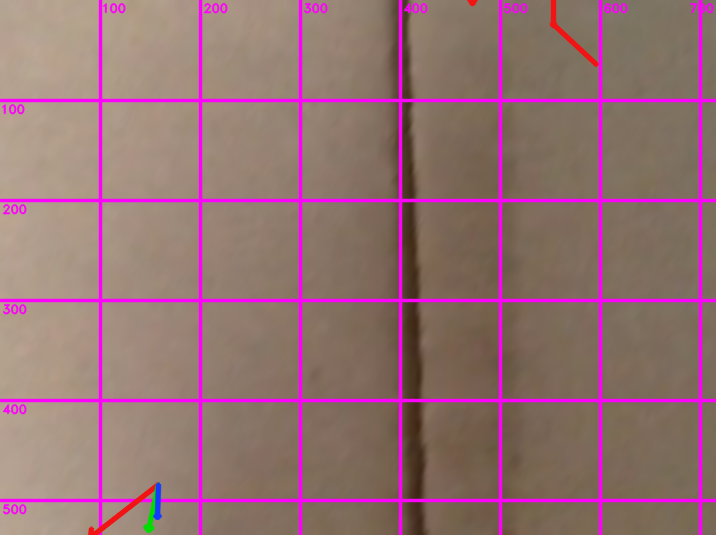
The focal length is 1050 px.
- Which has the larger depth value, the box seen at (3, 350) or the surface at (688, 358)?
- The box seen at (3, 350).
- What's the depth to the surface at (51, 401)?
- 109 mm.
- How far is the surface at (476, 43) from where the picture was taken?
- 75 mm.
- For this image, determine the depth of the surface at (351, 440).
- 81 mm.
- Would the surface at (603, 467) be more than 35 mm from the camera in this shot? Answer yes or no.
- Yes.
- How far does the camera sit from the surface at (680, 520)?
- 93 mm.
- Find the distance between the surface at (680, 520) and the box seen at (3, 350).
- 74 mm.
